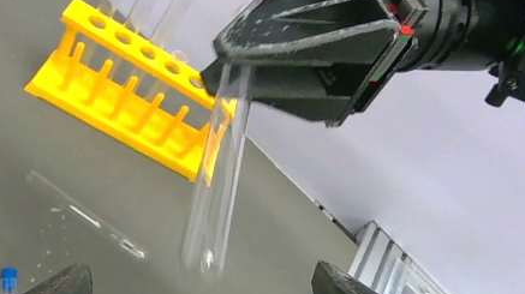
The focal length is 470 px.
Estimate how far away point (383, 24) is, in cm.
20.2
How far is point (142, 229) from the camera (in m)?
0.518
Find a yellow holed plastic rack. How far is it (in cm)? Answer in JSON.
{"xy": [109, 106], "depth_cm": 57.2}
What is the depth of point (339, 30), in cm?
21.2
